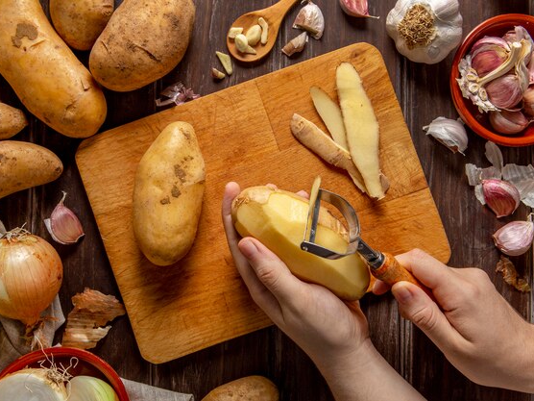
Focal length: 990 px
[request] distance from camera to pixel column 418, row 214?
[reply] 88.3 cm
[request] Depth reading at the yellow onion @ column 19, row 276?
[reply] 84.4 cm
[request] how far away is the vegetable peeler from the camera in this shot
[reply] 77.1 cm
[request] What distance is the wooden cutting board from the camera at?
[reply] 88.4 cm
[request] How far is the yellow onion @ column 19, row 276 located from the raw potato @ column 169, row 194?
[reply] 14.6 cm
